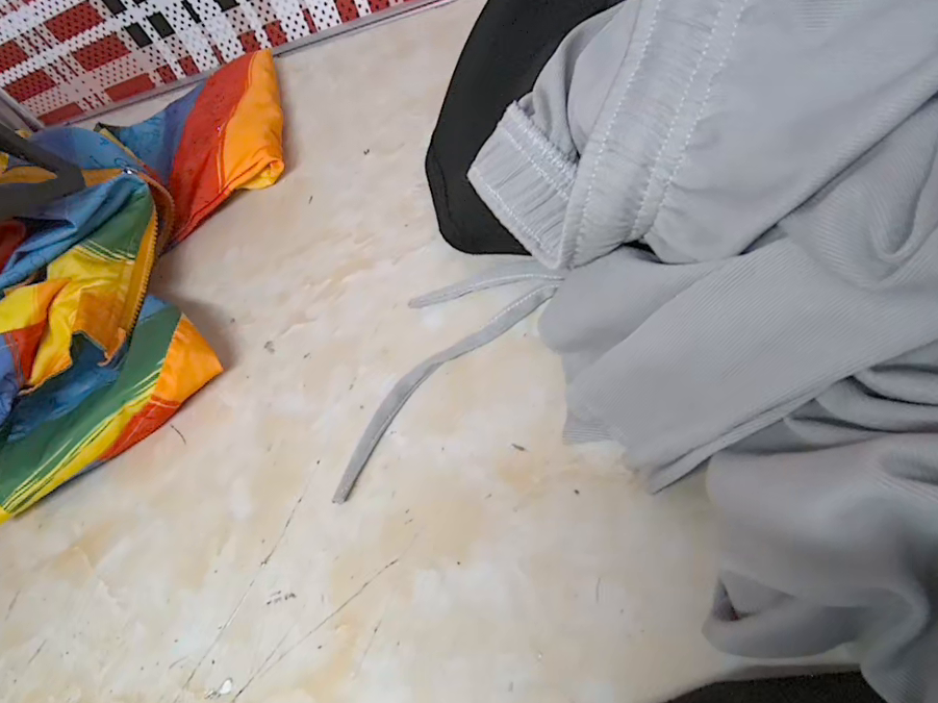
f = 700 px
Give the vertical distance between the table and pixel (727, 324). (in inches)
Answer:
2.8
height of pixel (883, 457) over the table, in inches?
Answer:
3.3
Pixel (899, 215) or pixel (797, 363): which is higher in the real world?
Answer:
pixel (899, 215)
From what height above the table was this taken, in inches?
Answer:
10.3
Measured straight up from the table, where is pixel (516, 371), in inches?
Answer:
0.0
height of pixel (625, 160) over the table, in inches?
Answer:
3.4
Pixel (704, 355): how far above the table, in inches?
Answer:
2.5
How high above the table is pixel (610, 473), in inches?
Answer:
0.0
